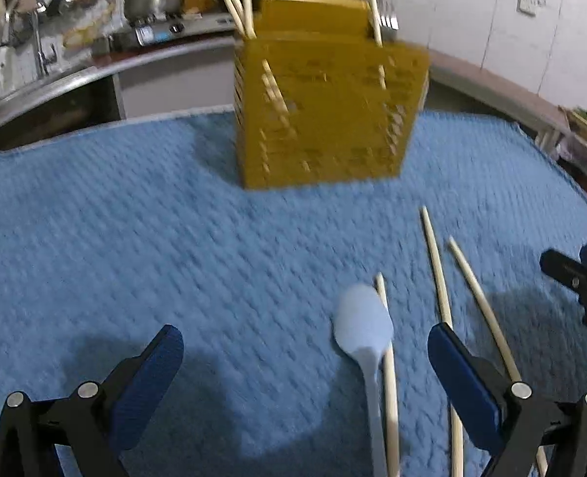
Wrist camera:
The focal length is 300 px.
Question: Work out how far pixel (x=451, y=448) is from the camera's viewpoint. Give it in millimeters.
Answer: It's 114 mm away.

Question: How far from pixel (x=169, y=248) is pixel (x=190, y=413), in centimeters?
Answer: Roughly 11.5 cm in a straight line.

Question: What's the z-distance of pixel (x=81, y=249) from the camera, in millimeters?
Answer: Depth: 191 mm.

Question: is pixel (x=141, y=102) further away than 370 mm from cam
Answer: Yes.

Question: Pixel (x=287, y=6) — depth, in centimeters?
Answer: Estimated at 20.3 cm.

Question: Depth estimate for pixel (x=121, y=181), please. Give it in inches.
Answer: 9.9 in from the camera.

